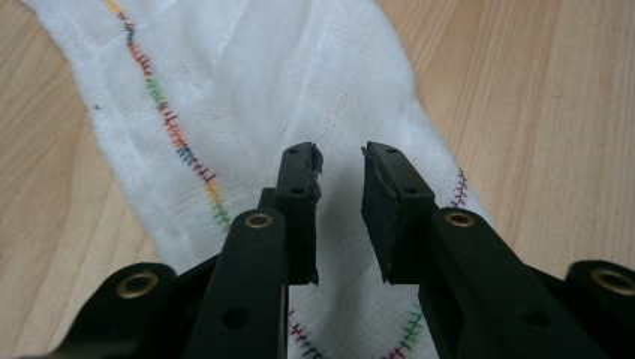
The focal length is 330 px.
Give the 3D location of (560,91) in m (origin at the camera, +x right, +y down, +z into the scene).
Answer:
(0.105, -0.037, 0.138)

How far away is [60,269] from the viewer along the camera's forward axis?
110mm

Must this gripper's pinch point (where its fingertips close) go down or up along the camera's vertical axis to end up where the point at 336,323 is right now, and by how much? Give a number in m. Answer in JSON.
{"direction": "down", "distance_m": 0.035}

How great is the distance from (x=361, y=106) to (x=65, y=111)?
0.121 metres

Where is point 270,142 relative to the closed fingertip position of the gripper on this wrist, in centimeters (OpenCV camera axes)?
(-2.7, -1.9, 0.1)

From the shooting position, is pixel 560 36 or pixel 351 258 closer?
pixel 351 258

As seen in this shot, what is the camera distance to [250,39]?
0.470 feet

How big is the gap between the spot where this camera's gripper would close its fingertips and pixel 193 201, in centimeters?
5.6

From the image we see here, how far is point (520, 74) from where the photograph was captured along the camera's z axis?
141 mm

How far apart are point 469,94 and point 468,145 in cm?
2.4

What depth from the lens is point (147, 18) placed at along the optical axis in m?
0.150

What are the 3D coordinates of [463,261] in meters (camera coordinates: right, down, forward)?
(0.028, 0.015, 0.061)

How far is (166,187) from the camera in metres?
0.121

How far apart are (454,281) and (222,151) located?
0.312 ft

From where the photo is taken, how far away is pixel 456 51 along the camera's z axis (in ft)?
0.474

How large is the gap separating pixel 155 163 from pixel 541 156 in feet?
0.494

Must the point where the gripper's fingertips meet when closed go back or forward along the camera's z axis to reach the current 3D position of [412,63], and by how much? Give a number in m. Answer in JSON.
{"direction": "forward", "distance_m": 0.029}

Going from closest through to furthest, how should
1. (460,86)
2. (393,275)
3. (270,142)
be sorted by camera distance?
(393,275) < (270,142) < (460,86)

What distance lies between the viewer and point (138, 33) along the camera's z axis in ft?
0.481

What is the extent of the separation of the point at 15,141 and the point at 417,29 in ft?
0.576

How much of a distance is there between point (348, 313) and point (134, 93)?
12.1 centimetres

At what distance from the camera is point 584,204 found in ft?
0.394

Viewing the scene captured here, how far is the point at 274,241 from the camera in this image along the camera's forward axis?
0.220 feet

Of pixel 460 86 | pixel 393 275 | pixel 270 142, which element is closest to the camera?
pixel 393 275

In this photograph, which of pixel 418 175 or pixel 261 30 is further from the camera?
pixel 261 30

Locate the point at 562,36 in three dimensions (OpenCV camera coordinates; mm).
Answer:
(114, -66, 148)
